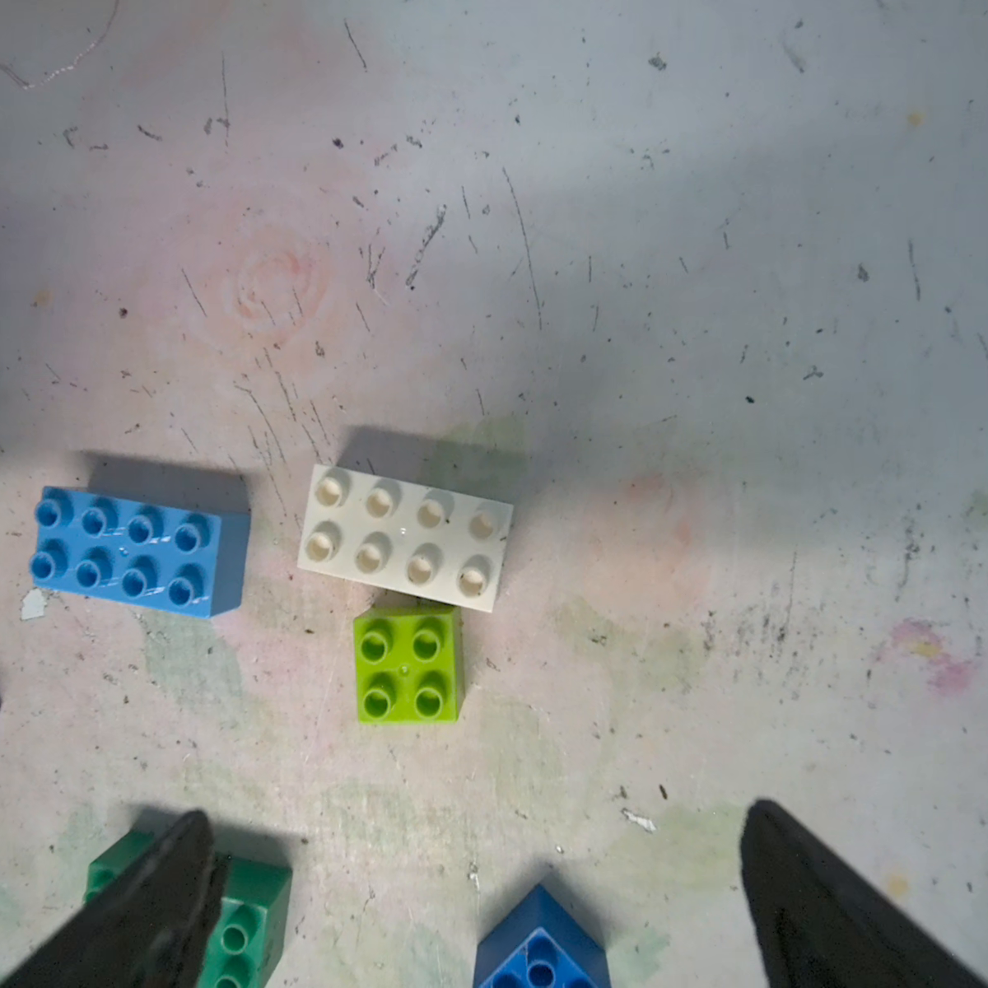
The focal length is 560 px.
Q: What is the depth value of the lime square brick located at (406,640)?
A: 176 mm
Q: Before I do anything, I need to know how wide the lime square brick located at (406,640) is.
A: 33 mm
